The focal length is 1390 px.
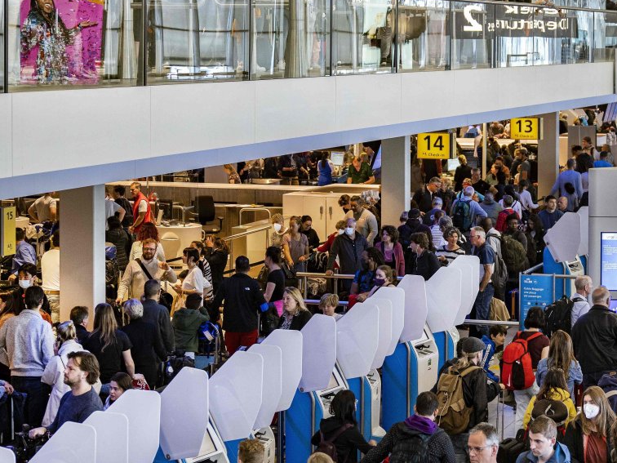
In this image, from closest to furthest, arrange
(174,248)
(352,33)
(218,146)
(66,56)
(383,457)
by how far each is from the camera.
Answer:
1. (383,457)
2. (66,56)
3. (218,146)
4. (352,33)
5. (174,248)

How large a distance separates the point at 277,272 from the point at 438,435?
22.9 ft

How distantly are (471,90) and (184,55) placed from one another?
23.8 feet

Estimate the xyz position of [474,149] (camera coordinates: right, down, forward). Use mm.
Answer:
(4178, -2082, 34958)

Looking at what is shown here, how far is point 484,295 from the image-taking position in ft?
53.2

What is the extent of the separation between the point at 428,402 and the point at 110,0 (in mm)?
4774

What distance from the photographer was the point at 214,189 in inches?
979

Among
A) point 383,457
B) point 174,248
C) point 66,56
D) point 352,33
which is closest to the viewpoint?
point 383,457

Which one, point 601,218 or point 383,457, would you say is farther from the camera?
point 601,218

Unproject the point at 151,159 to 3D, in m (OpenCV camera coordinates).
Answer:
(-1.39, -0.64, 12.61)

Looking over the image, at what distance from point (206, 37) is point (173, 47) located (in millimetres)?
522

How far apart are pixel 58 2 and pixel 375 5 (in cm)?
584

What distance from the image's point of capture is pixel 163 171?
12.9 meters

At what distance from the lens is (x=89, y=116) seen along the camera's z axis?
11.2 m

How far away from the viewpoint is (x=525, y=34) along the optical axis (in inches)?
820

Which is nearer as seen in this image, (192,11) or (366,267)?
(192,11)

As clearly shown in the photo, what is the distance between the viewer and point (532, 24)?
2105cm

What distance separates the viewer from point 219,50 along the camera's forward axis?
512 inches

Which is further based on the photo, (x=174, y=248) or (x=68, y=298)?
(x=174, y=248)

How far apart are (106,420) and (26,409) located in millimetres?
2934

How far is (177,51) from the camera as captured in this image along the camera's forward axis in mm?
12433

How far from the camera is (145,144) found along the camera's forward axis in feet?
39.5

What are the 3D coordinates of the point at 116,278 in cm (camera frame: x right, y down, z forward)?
(-233, 58, 1727)
